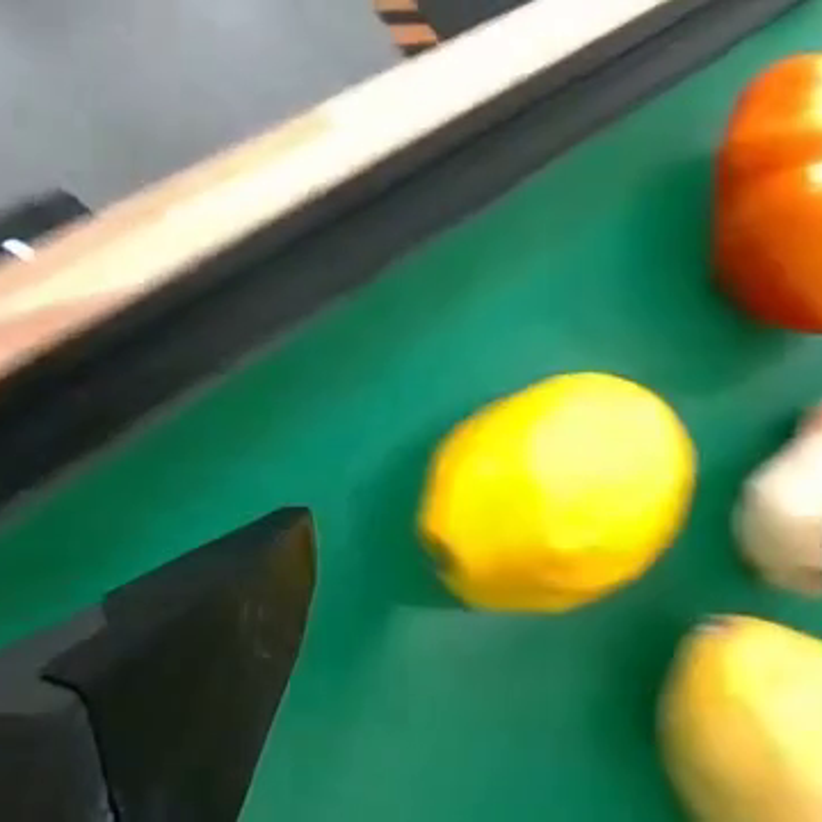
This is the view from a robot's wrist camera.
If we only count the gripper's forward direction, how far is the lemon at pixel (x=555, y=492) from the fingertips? About 0.034 metres.
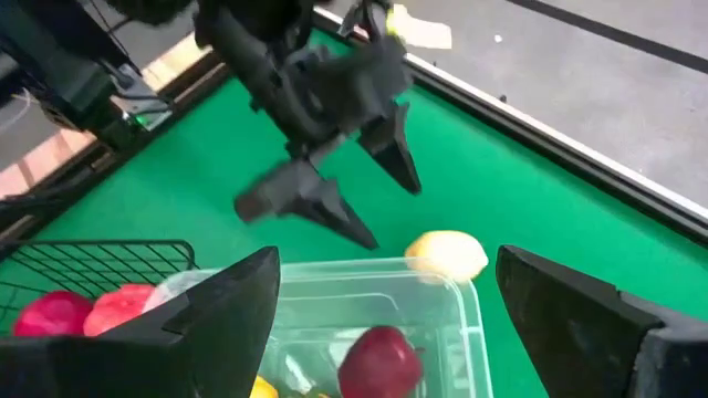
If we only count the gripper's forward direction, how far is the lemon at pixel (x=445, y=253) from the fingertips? About 0.219 metres.
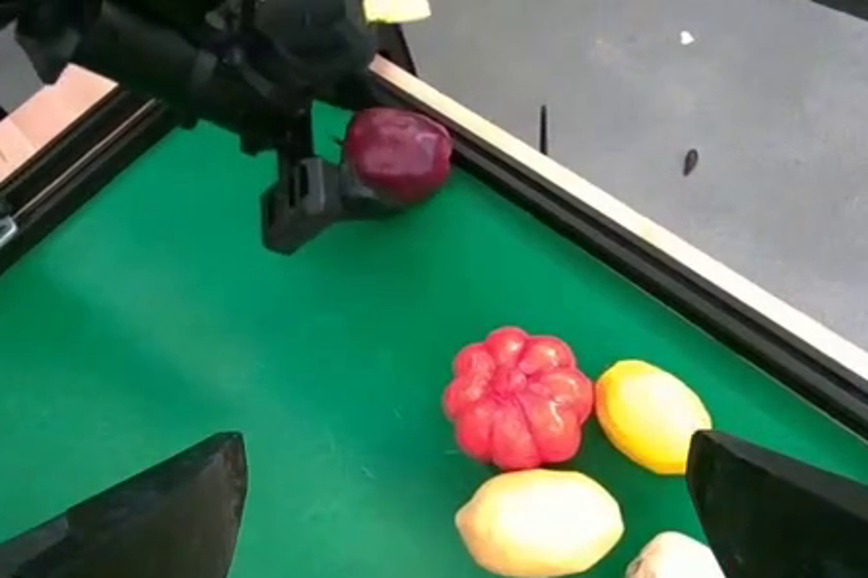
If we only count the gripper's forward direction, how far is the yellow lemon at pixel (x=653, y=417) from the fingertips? About 0.193 metres.
